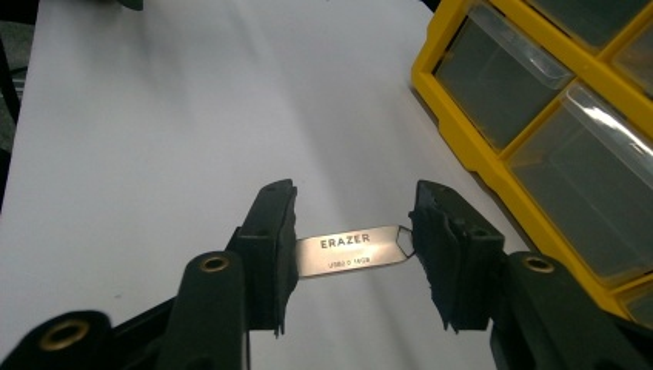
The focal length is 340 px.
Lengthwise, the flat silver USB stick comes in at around 0.028 metres.
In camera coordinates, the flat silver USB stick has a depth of 0.085 metres.
